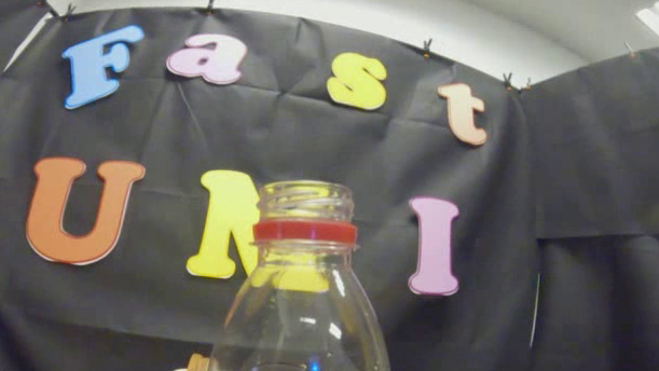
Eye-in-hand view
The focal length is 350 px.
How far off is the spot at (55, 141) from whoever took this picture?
Somewhere near 29.7 inches.
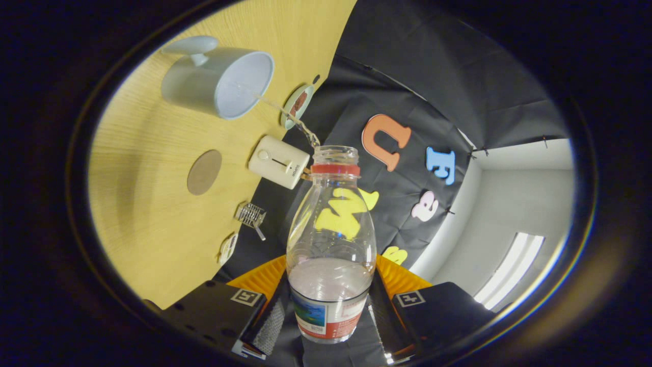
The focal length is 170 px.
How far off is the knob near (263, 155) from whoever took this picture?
Somewhere near 16.1 inches.
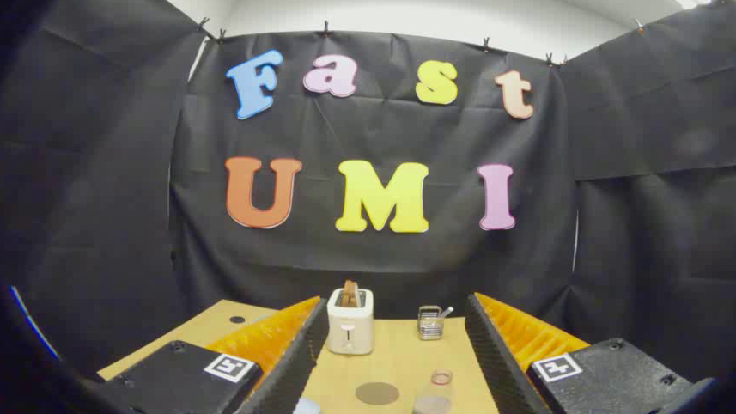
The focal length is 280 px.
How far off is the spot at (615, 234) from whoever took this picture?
Somewhere near 31.7 inches.
